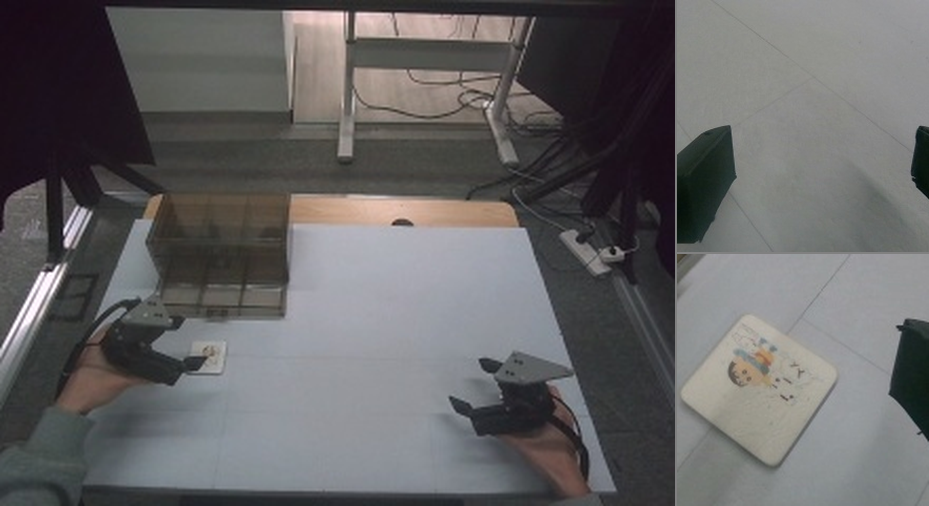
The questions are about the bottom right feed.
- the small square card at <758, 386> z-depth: 0.156 m.
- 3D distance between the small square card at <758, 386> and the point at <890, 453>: 0.068 m.
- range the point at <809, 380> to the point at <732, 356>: 0.039 m.
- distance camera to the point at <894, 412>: 0.167 m.
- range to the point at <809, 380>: 0.160 m.
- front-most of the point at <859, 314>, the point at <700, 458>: The point at <700, 458>.
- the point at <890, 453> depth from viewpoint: 0.161 m.
